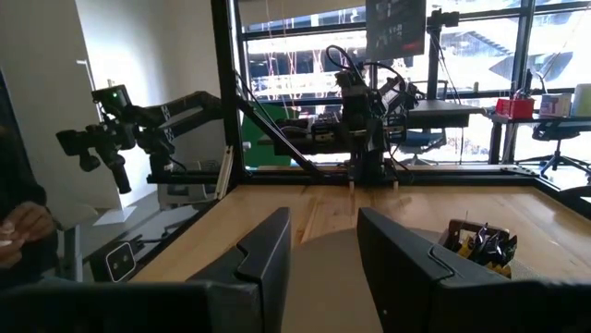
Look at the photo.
Need depth of the tray seen at (476, 245) from the camera. I need it in metres. Tell me briefly.
Roughly 0.34 m.

Please tell me the depth of the point at (276, 274) as seen from the camera. I need it in metres. Tell me briefly.
0.07 m.

Can you tell if the point at (550, 34) is more than 2 m away from the camera? True or false?
True

